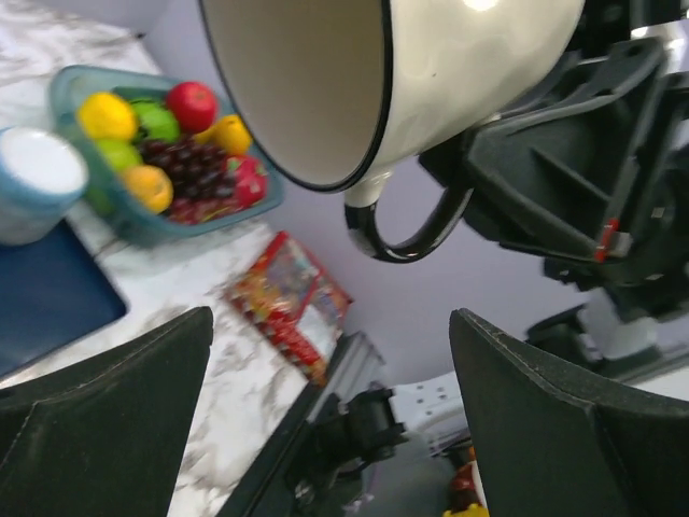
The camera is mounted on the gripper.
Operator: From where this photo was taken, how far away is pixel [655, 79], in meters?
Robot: 0.18 m
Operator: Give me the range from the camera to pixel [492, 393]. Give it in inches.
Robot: 4 in
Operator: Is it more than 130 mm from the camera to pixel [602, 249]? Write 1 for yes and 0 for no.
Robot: 1
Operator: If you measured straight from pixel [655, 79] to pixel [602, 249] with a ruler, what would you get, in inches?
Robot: 3 in
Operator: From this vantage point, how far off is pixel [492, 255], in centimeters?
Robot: 78 cm
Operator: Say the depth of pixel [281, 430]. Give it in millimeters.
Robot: 590 mm
